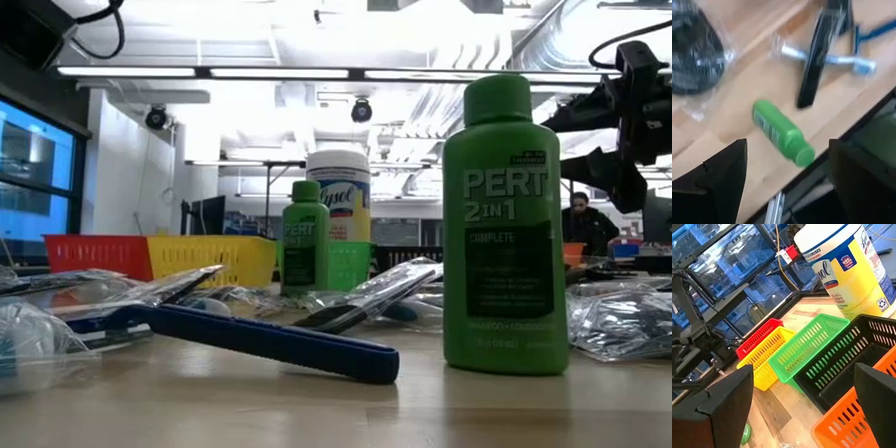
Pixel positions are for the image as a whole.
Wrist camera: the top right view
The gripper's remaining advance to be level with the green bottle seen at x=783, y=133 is 8.6 centimetres.
